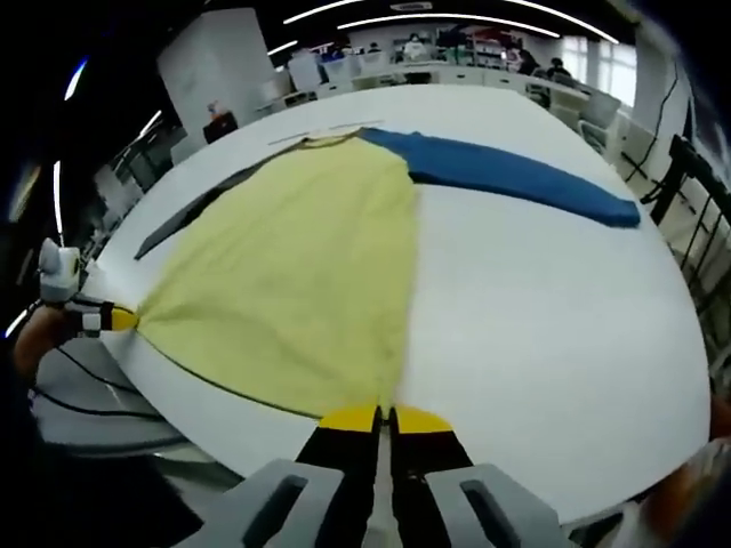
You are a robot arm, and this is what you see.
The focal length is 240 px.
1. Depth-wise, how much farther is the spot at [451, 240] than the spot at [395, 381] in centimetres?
About 4.8cm further away.
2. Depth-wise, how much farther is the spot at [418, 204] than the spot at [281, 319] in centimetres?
About 4.1cm further away.
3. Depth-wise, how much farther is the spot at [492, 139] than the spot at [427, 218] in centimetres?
About 9.2cm further away.
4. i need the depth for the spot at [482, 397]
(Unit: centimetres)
Approximately 11.1cm.
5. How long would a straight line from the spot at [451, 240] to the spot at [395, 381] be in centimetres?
Around 10.9cm.
